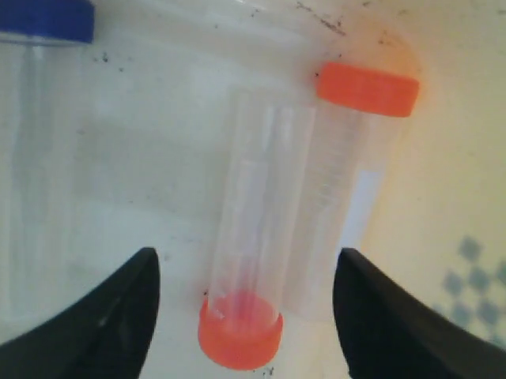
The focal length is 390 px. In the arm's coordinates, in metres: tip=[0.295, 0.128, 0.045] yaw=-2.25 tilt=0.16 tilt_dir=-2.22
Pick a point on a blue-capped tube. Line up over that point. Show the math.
Blue-capped tube: at (35, 151)
Spot straight below the gripper: (230, 210)
Error right in the image ~ -0.071 m
Error up in the image ~ 0.027 m
Image right, in the arm's axes = (cos(yaw), sin(yaw)) = (cos(-2.25), sin(-2.25)) = (-0.628, -0.778)
Image up, in the arm's axes = (-sin(yaw), cos(yaw)) = (0.778, -0.628)
Move = error right * image right + error up * image up = -0.071 * (-0.628, -0.778) + 0.027 * (0.778, -0.628) = (0.066, 0.038) m
New position = tip + move = (0.295, 0.128) + (0.066, 0.038) = (0.361, 0.166) m
Length of the move = sqrt(0.066**2 + 0.038**2) = 0.076 m
Lined up to begin with (within 0.02 m)? 0.076 >= 0.02, so no
